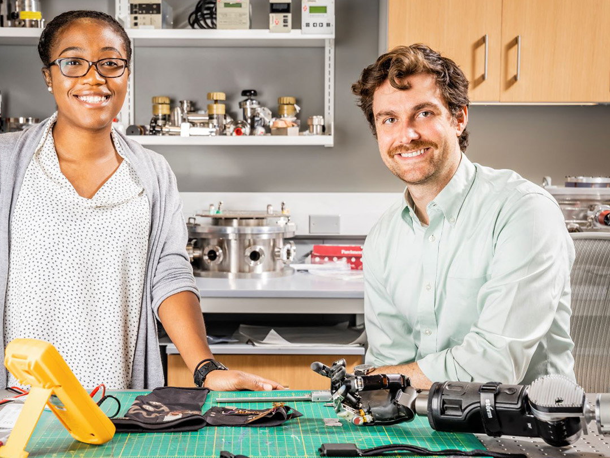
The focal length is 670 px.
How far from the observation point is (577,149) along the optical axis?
10.3 ft

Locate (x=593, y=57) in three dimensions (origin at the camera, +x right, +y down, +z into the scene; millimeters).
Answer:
(1153, -687, 2762)

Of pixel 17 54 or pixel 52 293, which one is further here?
pixel 17 54

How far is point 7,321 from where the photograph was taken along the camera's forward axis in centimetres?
145

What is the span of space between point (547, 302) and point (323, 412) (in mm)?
471

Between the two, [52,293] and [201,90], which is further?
[201,90]

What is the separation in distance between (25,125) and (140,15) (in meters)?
0.70

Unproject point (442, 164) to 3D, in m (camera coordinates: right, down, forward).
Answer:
(0.29, -0.14, 1.45)

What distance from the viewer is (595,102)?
2.81 meters

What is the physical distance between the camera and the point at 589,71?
277 centimetres

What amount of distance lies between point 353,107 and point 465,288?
182cm

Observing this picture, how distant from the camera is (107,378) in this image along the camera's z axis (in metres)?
1.49

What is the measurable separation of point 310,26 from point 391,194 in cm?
83

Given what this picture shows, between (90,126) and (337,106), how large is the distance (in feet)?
5.69

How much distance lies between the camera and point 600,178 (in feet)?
9.14

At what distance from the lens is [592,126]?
3118 millimetres

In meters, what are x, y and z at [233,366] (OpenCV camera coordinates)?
(-0.24, 0.46, 2.25)

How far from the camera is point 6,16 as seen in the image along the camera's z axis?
2.72 m

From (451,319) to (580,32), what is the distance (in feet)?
6.07

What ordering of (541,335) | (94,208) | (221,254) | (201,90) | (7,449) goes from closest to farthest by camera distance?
(7,449)
(541,335)
(94,208)
(221,254)
(201,90)

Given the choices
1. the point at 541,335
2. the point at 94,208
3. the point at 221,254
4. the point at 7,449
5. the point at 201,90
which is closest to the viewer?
the point at 7,449

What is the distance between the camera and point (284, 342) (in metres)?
2.26
